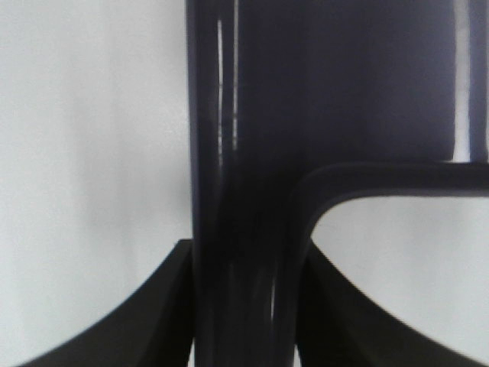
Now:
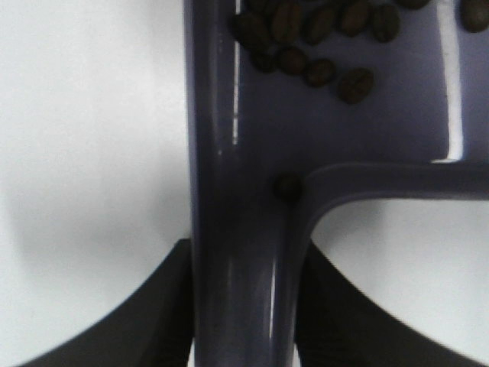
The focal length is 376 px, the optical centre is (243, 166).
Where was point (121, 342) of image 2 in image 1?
on the gripper
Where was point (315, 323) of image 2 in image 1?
on the gripper
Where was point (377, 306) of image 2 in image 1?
on the gripper
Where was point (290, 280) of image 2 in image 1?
on the gripper
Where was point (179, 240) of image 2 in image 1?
on the gripper
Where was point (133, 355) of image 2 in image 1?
on the gripper
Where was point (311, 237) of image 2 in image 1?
on the gripper
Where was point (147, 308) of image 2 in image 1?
on the gripper
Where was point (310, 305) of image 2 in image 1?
on the gripper
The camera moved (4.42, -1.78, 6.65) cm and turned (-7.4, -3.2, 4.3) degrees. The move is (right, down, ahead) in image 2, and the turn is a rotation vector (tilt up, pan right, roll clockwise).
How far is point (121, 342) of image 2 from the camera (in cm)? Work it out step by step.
Match in image 1: it moves with the camera, so can't triangulate
Depth ≈ 6.6 cm
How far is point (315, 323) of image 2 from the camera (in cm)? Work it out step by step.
Match in image 1: it moves with the camera, so can't triangulate
Depth ≈ 9.3 cm
